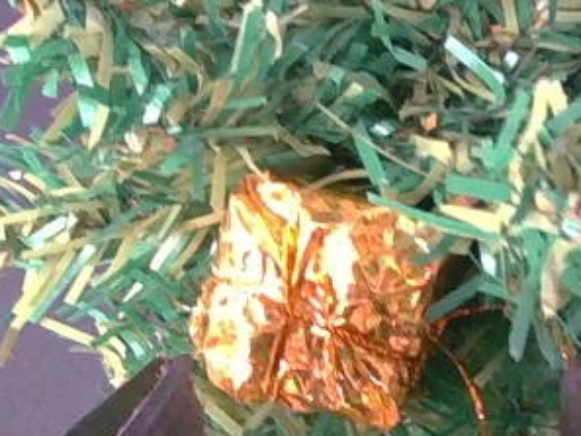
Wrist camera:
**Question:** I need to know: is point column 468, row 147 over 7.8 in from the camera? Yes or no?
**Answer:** no

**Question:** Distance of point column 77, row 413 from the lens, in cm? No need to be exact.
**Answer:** 39 cm

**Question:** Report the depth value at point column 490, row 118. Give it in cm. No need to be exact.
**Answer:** 11 cm

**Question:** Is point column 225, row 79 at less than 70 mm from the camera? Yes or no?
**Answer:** no

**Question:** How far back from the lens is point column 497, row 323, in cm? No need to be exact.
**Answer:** 12 cm

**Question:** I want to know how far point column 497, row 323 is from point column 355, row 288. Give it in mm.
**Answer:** 31 mm

